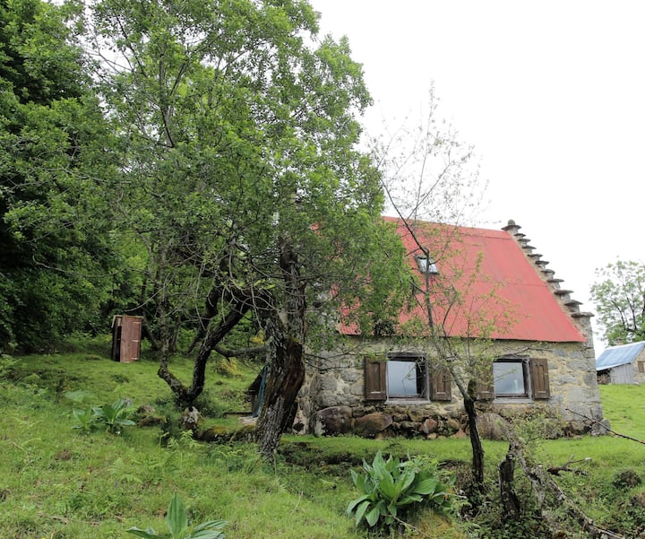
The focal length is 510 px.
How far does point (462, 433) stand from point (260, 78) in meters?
9.67

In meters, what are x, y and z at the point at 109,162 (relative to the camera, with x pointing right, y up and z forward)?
(-3.24, 1.62, 7.75)

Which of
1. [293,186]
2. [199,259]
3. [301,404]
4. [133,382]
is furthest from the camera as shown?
[133,382]

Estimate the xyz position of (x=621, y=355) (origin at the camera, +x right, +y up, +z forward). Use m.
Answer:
(17.87, -5.15, 30.44)

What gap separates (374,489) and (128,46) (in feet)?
23.1

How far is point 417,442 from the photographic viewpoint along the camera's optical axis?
460 inches

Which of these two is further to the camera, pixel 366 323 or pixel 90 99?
pixel 366 323

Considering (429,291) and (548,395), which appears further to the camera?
(548,395)

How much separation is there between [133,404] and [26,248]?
4618 millimetres

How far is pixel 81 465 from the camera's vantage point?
19.9ft

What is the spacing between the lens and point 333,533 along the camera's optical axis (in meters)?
5.04

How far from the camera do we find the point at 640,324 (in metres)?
39.0

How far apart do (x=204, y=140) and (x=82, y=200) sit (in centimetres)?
226

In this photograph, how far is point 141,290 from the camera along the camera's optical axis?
55.7 ft

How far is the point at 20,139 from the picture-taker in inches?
314

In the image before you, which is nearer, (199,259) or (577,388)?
(199,259)

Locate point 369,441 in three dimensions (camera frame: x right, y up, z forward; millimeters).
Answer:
(1052, -3848, 11383)

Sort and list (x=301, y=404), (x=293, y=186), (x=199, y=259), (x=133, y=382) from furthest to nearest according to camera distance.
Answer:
1. (x=133, y=382)
2. (x=301, y=404)
3. (x=199, y=259)
4. (x=293, y=186)

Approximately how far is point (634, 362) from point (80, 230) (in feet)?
99.0

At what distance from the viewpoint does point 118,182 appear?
7.41 meters

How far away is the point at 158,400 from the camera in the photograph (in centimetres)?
1306

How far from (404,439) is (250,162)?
822 centimetres

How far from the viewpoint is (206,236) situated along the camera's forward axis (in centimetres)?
733
